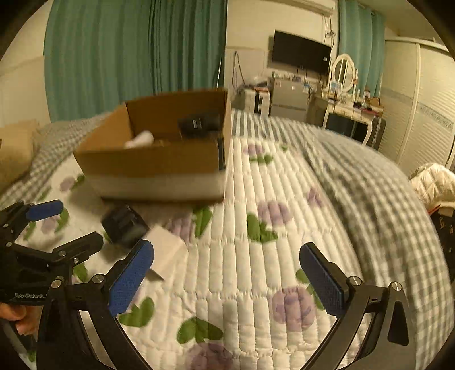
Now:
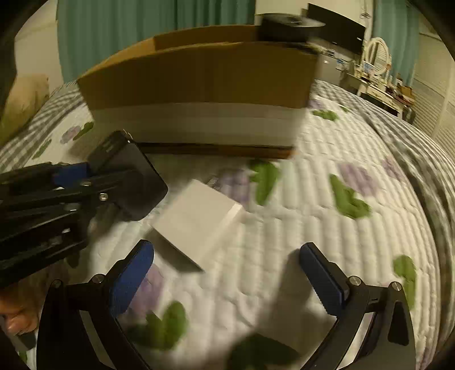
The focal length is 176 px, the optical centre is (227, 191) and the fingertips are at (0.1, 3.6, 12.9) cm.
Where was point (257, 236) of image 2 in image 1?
[196, 257]
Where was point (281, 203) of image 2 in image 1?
[210, 236]
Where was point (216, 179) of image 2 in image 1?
[172, 221]
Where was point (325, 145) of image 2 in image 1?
[253, 188]
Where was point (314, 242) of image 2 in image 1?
[230, 259]
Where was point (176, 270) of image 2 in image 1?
[148, 279]
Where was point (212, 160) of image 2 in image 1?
[170, 209]
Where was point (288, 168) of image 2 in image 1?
[219, 210]
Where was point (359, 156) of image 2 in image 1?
[282, 193]
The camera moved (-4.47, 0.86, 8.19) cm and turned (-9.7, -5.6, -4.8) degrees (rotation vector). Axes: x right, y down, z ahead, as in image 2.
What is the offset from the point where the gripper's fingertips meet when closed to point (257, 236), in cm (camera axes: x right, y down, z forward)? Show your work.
In image 1: (196, 257)
Lens distortion: too large to triangulate
Estimated depth ~ 12.3 cm
Right of the camera ~ 2.2 cm
Down from the camera ~ 3.3 cm
From the fingertips = (right, down, depth) - fingertips = (2.2, 3.3, 12.3) - (0.1, 3.6, 12.9) = (2.1, -0.3, -0.6) cm
Would the fingertips close on that exact spot? maybe
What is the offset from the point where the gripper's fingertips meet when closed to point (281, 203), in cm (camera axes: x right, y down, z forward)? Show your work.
In image 1: (210, 236)
Lens distortion: small
With the camera's turn undone = (210, 236) rotated by (9.7, 5.6, 4.8) degrees = (225, 204)
Parallax in x = 225 - 281 = -56 px
Pixels from centre = 225 - 227 = -2 px
Depth = (focal length * move right - pixels from centre * move ahead) / parallax = (176 * (-4.47) - (-2) * 8.19) / (-56) = (-786.72 - (-16.38)) / (-56) = -770.34 / (-56) = 13.8 cm
Right of the camera ~ 4.4 cm
Down from the camera ~ 1.0 cm
From the fingertips = (right, down, depth) - fingertips = (4.4, 1.0, 13.8) - (0.1, 3.6, 12.9) = (4.3, -2.6, 0.9) cm
Would the fingertips close on that exact spot? no
